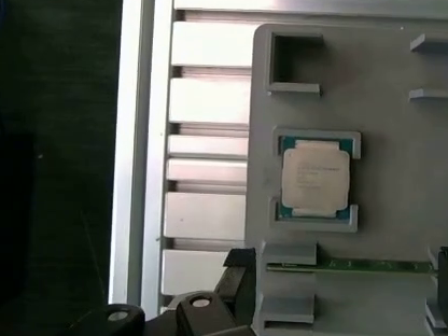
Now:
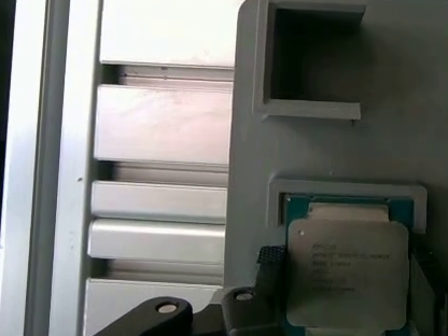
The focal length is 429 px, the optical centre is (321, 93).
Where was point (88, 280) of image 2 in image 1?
[167, 193]
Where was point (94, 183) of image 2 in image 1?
[169, 136]
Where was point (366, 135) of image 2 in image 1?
[328, 104]
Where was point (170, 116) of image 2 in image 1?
[214, 96]
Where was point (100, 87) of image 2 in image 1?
[172, 79]
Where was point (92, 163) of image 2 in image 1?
[168, 124]
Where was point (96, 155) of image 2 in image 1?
[170, 119]
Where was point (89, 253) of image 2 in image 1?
[168, 177]
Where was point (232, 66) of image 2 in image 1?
[250, 65]
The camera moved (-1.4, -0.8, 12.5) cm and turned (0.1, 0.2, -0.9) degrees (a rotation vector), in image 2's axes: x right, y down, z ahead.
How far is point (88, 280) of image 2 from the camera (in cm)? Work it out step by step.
Same point in image 1: (167, 193)
Lens distortion: small
With the camera's turn undone = (167, 193) rotated by (-0.1, -0.2, 0.9) degrees = (164, 191)
Disparity in y = 191 − 280 = -89 px
Pixels from centre = 191 − 93 = 98 px
Depth = (focal length × move down − pixels from centre × move ahead) ÷ disparity = (429 × (-0.8) − 98 × 12.5) ÷ (-89) = (-343.2 − 1225) ÷ (-89) = -1568.2 ÷ (-89) = 17.6 cm
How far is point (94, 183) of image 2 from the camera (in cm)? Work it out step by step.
Same point in image 1: (169, 136)
Lens distortion: small
With the camera's turn undone = (169, 136) rotated by (-0.1, -0.2, 0.9) degrees = (167, 134)
Disparity in x = 167 − 94 = 73 px
Pixels from centre = 167 − 321 = -154 px
Depth = (focal length × move right − pixels from centre × move ahead) ÷ disparity = (429 × (-1.4) − (-154) × 12.5) ÷ 73 = (-600.6 − (-1925)) ÷ 73 = 1324.4 ÷ 73 = 18.1 cm
